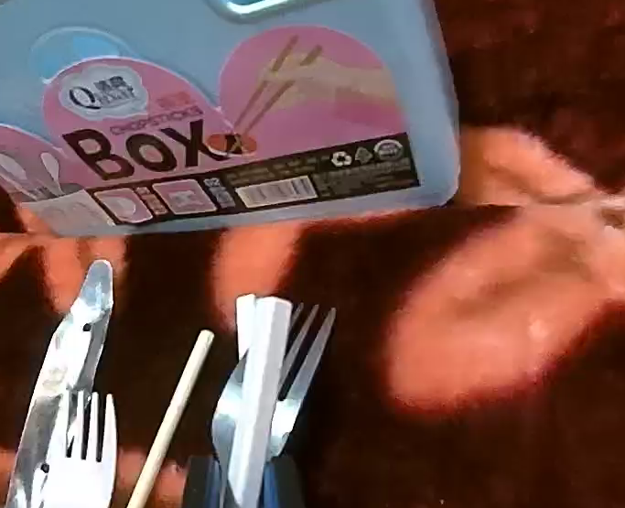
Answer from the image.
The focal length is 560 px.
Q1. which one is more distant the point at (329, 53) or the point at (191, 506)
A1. point at (329, 53)

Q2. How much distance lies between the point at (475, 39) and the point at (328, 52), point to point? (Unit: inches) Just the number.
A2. 4.1

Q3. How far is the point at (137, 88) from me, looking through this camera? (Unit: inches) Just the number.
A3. 6.1

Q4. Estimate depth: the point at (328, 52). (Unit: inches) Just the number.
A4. 5.6

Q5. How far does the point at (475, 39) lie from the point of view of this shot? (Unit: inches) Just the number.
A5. 8.5

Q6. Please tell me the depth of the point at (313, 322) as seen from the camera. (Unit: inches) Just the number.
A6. 6.7

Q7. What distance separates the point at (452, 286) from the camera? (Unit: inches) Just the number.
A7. 6.4

